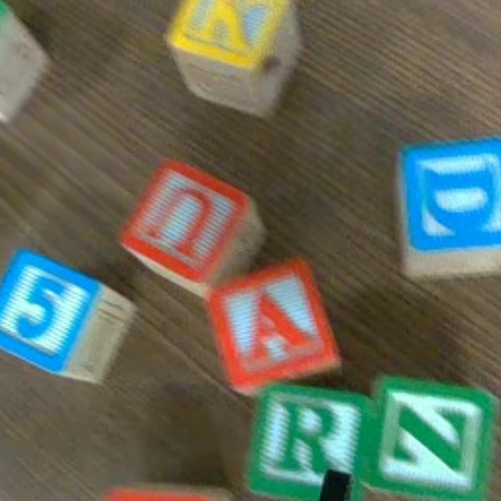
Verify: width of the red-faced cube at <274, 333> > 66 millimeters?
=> no
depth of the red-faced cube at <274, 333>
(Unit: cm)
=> I'd say 17.5 centimeters.
